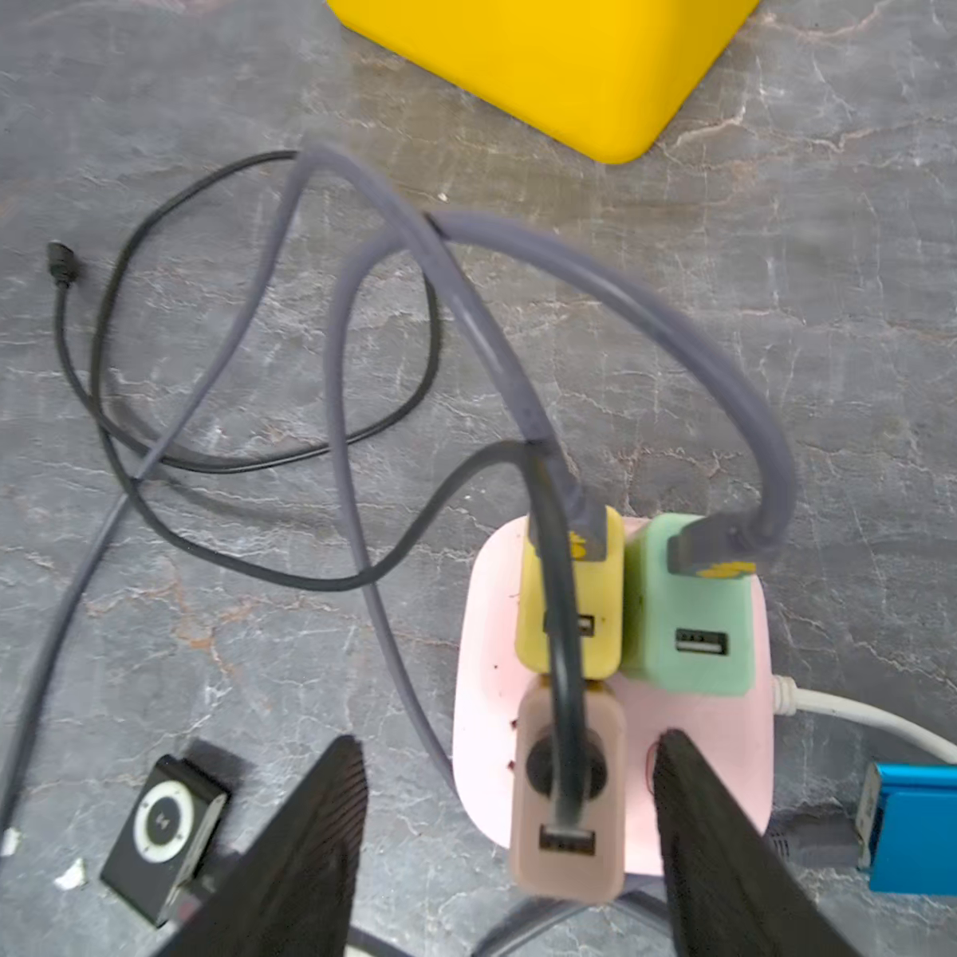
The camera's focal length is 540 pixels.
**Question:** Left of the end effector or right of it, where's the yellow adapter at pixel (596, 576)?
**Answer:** Right.

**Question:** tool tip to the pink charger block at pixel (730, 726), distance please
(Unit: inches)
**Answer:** 3.5 in.

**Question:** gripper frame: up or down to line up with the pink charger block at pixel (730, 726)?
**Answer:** Down.

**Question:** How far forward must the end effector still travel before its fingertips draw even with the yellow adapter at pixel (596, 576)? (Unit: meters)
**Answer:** 0.044 m.

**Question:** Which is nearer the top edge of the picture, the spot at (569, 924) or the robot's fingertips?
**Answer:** The robot's fingertips.

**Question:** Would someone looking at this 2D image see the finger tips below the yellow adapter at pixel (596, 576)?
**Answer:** Yes.

